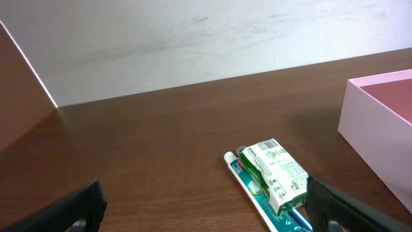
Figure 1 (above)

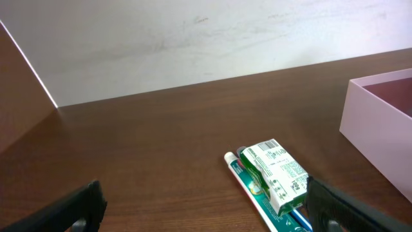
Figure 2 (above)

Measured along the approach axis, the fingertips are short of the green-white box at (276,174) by 12 centimetres.
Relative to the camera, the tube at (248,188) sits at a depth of 27 centimetres.
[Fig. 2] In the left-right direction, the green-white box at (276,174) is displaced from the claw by 8 centimetres right.
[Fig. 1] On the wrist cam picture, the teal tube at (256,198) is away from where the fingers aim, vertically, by 13 centimetres down.
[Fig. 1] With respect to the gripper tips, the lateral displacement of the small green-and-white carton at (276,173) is 8 centimetres right.
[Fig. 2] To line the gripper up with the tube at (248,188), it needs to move 5 centimetres right.
